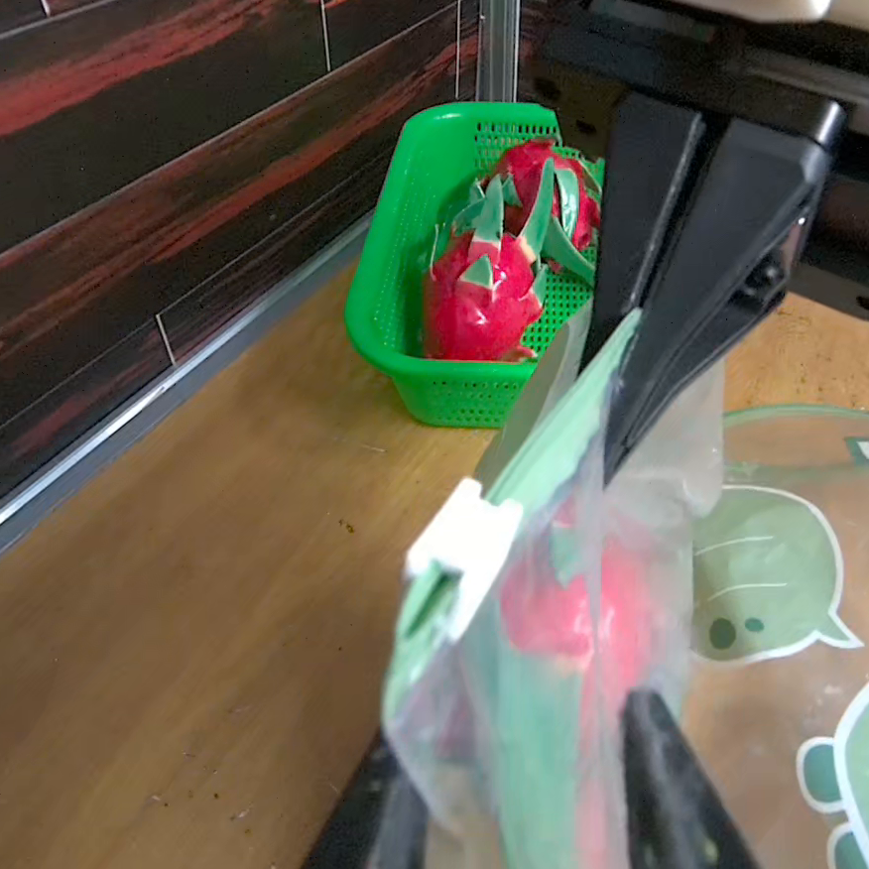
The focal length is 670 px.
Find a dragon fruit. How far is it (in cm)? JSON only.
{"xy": [481, 285], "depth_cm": 49.6}
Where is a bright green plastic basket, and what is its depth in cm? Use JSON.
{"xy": [454, 141], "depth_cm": 68.3}
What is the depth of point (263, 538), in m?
0.453
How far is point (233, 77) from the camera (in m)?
0.514
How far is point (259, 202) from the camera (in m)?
0.589
